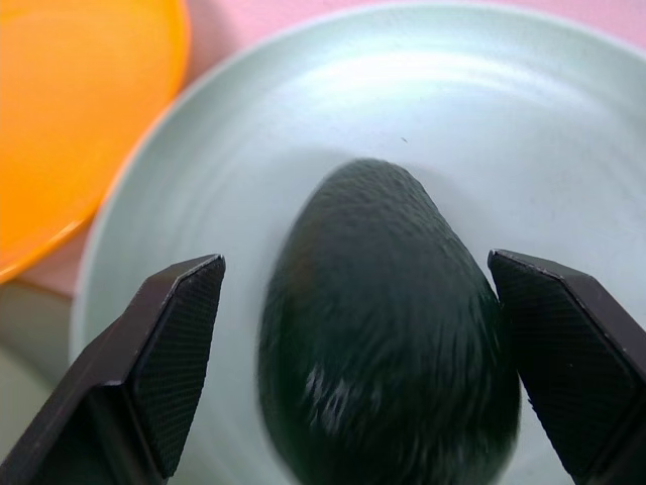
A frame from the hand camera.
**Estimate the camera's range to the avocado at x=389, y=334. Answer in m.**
about 0.075 metres

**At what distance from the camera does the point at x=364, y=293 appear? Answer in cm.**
about 8.1 centimetres

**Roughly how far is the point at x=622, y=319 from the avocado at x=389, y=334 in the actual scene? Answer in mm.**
about 39 millimetres

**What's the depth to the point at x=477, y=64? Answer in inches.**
about 6.0 inches

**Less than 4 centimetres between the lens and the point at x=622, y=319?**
no

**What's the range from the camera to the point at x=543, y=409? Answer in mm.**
about 78 millimetres

